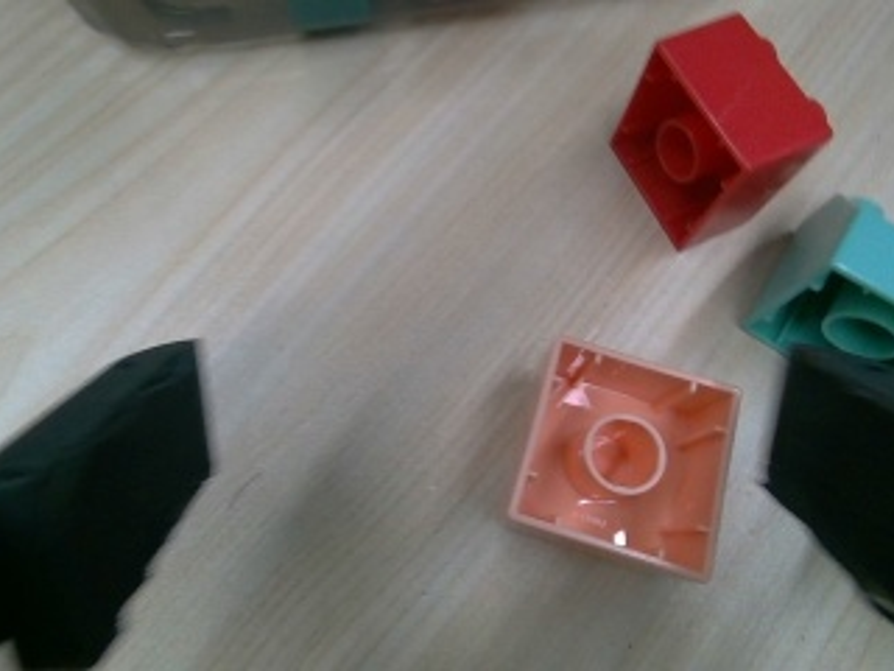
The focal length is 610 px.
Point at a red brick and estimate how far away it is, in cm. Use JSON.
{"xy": [719, 127], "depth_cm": 10.9}
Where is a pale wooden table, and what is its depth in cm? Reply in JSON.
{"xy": [261, 280], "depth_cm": 13.3}
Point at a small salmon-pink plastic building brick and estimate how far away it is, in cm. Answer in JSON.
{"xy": [621, 457], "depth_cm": 11.3}
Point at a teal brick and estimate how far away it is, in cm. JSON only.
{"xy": [889, 300], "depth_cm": 9.9}
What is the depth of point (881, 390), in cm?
7.2
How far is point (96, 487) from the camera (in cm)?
6.3
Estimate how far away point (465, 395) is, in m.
0.125
